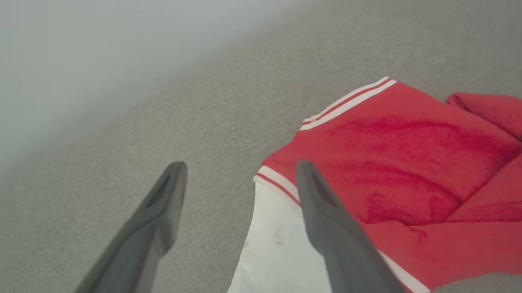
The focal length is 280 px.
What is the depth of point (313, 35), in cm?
39.9
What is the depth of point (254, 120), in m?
0.330
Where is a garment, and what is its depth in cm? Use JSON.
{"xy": [469, 177], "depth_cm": 22.5}
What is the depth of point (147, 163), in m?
0.327
